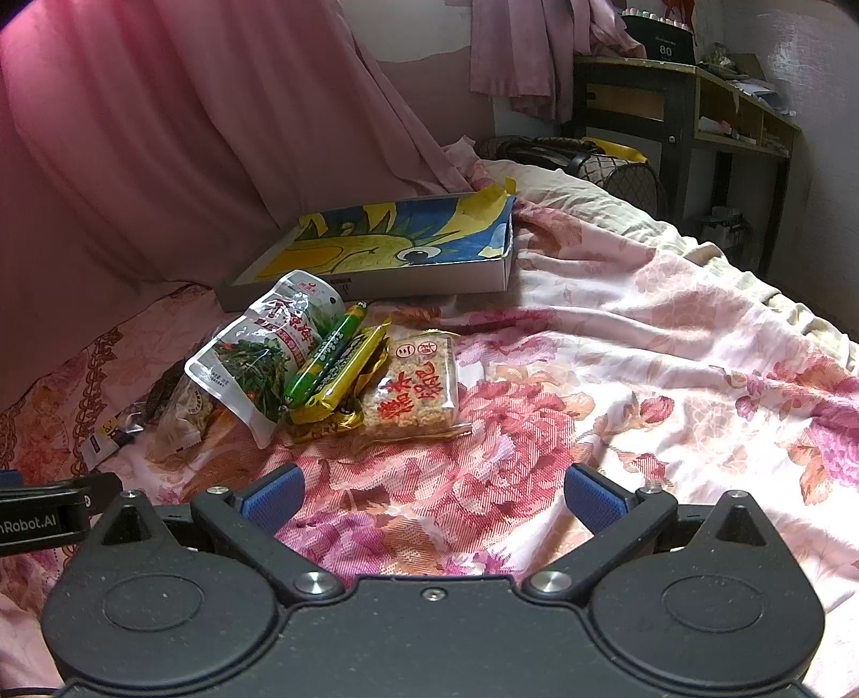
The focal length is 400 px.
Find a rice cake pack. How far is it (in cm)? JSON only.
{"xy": [413, 392], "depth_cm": 29.9}
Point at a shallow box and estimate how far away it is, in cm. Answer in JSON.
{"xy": [429, 278], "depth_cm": 38.1}
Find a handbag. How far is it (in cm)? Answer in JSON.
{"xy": [606, 160], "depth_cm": 54.6}
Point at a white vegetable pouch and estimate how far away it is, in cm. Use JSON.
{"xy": [268, 348], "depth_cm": 28.1}
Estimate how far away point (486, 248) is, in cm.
44.3
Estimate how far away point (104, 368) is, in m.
0.365
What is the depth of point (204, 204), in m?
0.526
